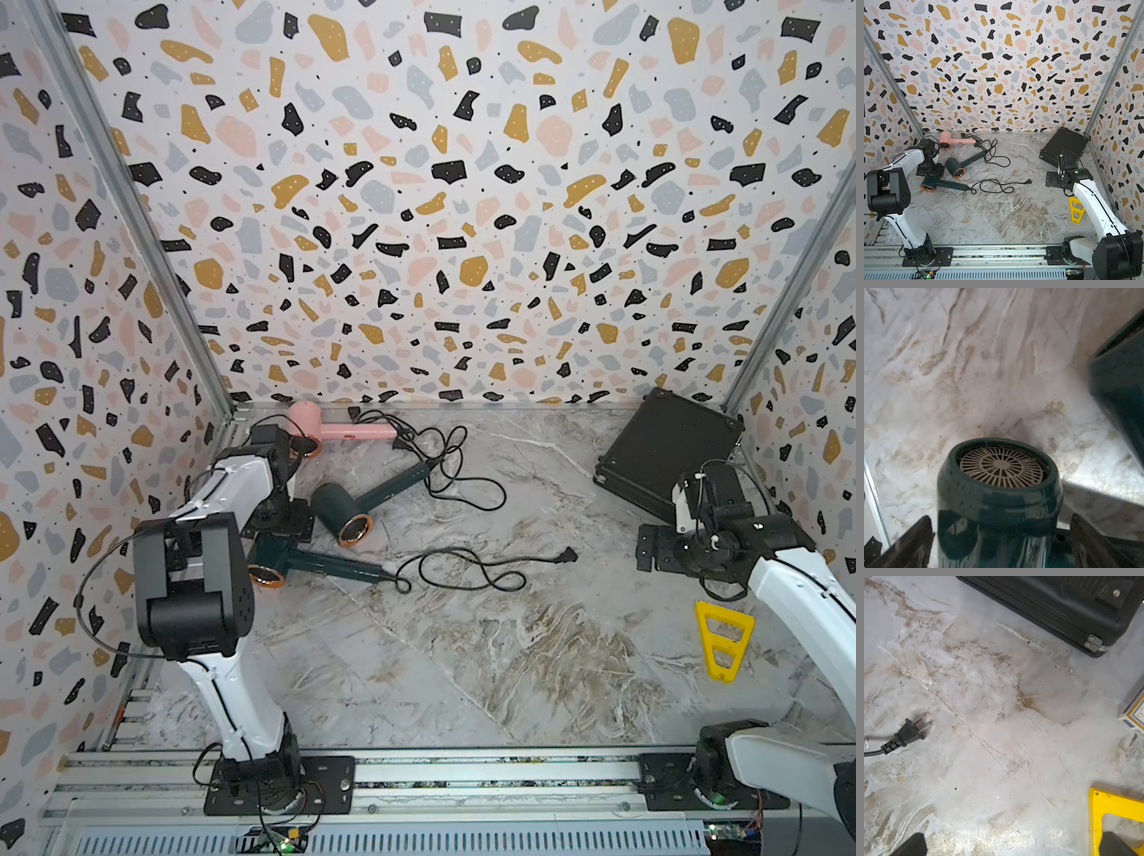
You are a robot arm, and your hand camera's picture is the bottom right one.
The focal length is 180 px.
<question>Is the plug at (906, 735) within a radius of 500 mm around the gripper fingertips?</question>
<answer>yes</answer>
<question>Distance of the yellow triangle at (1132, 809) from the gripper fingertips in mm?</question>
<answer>about 172 mm</answer>
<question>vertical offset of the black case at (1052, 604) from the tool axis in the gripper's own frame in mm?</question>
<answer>up 117 mm</answer>
